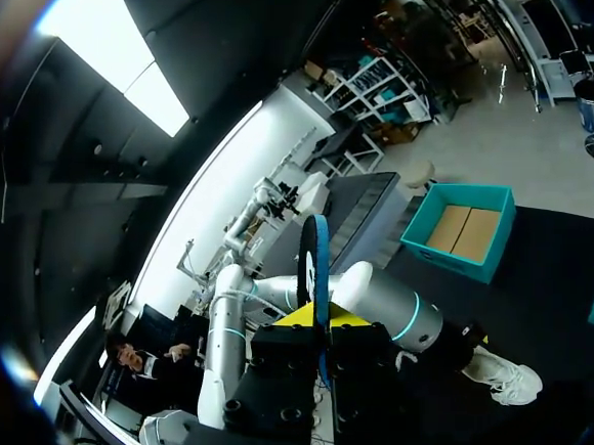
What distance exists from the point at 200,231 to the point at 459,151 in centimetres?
495.5

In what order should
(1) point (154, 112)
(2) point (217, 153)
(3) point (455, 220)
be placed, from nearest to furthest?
1. (3) point (455, 220)
2. (1) point (154, 112)
3. (2) point (217, 153)

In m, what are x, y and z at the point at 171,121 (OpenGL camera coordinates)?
(-1.235, 0.956, -1.649)

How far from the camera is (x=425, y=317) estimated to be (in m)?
0.271

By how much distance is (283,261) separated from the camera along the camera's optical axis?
2058 mm

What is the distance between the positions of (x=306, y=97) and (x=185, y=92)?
108.96 inches

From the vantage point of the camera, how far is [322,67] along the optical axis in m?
3.613

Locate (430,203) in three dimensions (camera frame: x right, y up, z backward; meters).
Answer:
(0.553, 0.083, -0.771)

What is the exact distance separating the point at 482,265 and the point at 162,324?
298.6 centimetres

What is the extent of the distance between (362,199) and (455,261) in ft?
3.451

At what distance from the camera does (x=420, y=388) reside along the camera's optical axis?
0.428 metres

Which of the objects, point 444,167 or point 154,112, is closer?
point 154,112

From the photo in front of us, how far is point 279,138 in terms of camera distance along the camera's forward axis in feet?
14.946

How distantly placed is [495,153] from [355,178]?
159.3cm

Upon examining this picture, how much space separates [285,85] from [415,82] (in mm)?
3009

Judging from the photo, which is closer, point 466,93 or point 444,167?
point 444,167

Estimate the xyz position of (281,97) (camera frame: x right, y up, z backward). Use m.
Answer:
(-0.447, 2.910, -4.433)

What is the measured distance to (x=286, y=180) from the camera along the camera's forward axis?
4.340 m

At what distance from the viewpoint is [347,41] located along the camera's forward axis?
2.338 metres

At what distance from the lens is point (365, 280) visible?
0.930 feet

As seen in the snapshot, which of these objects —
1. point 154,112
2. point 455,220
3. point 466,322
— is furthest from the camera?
point 154,112

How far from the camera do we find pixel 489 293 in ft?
1.433

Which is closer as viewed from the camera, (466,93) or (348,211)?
(348,211)
